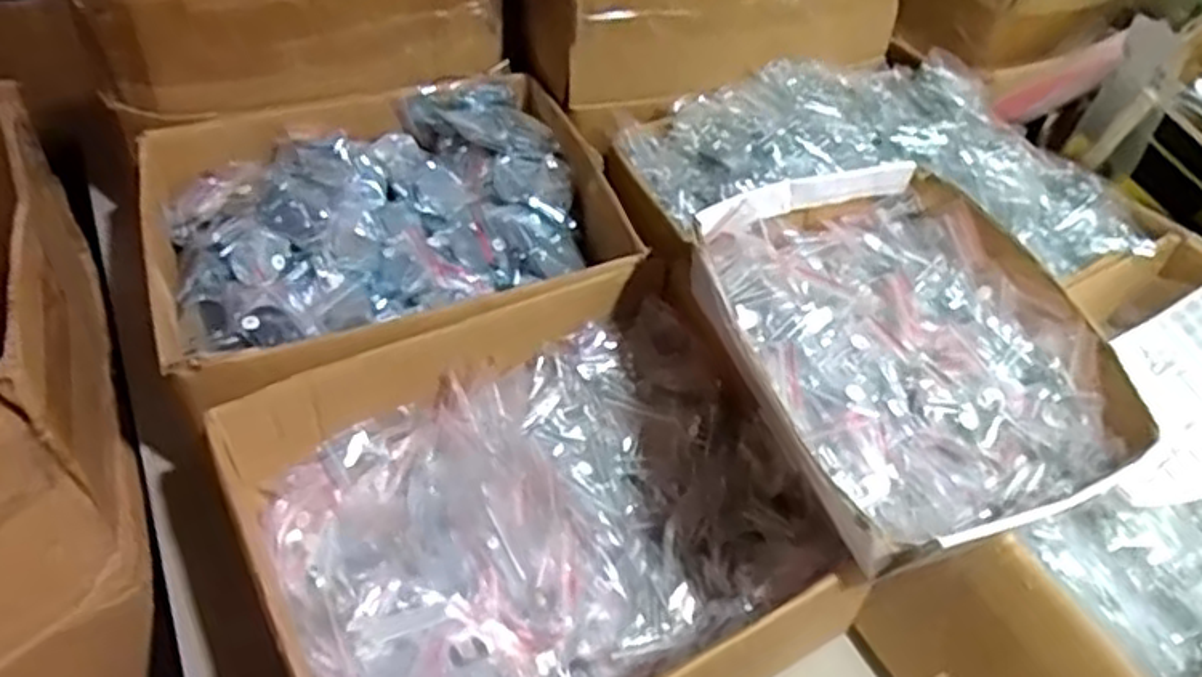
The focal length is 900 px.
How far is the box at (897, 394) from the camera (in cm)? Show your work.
Edge pixels: (814, 176), (1021, 527)
Real size ~ 23.1 cm
Apparent size = sqrt((1021 - 814)**2 + (527 - 176)**2) = 407 px
Distance = focal length * real size / apparent size = 900 * 23.1 / 407 = 51.1 cm
